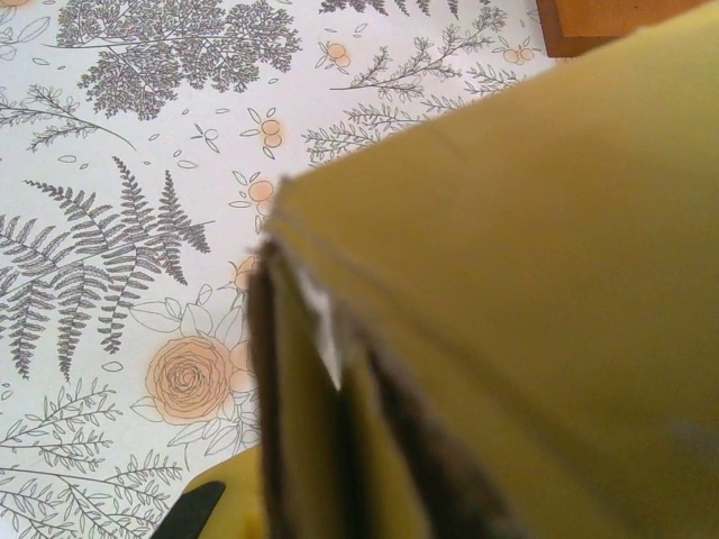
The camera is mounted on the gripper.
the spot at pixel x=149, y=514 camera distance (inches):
8
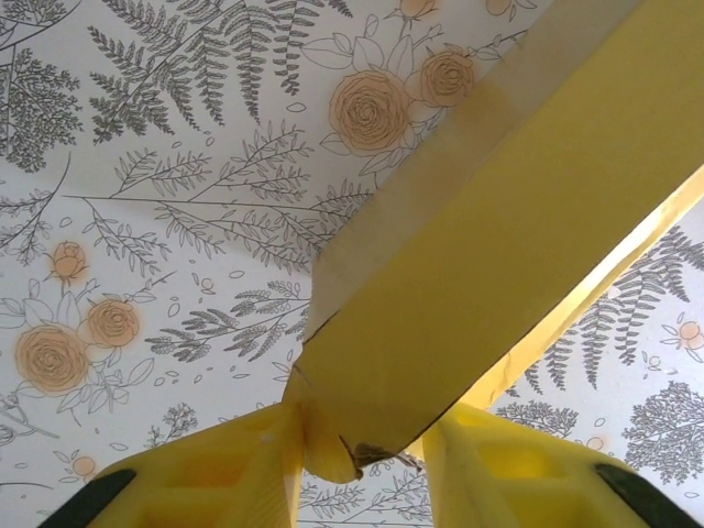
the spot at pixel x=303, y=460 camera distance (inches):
4
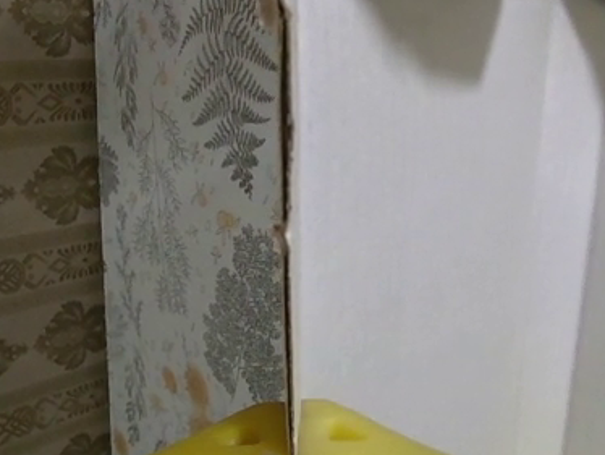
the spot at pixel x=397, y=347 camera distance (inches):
6
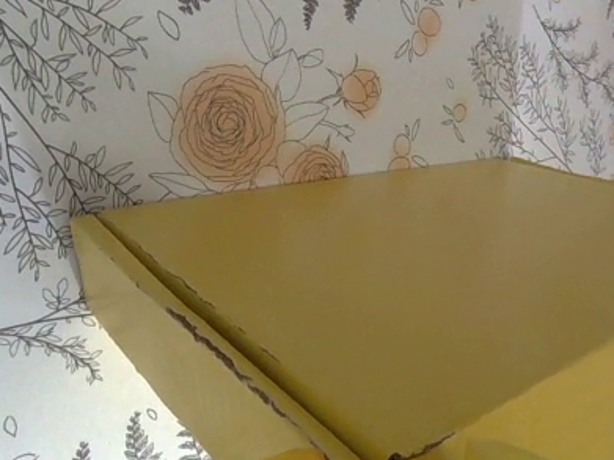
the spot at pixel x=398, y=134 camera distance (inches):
10
